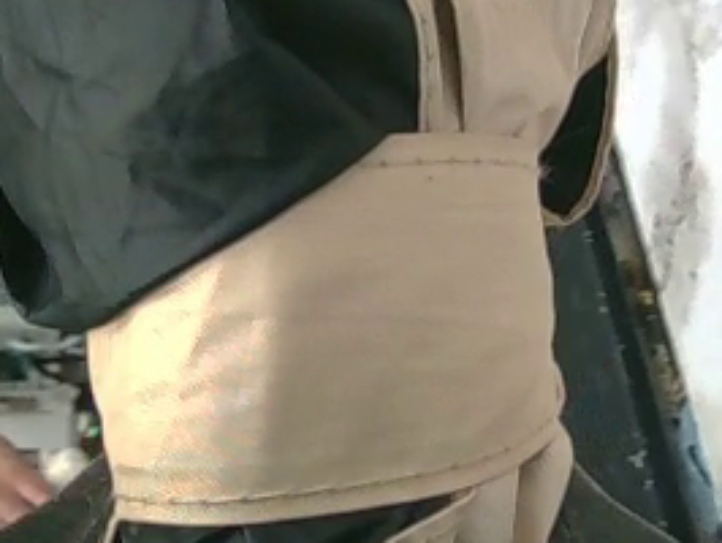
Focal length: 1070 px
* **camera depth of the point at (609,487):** 338 millimeters.
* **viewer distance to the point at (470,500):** 91 millimeters.
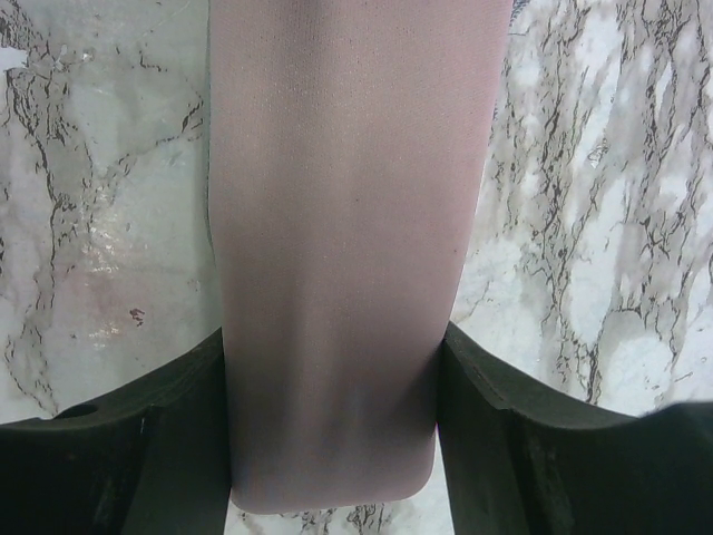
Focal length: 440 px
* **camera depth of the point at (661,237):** 196 millimeters.
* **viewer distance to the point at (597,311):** 198 millimeters.
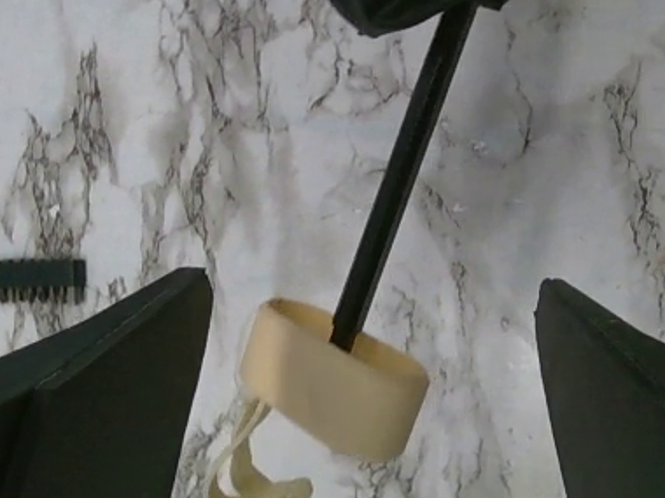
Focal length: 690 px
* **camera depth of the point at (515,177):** 274 millimeters.
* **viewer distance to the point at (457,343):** 291 millimeters.
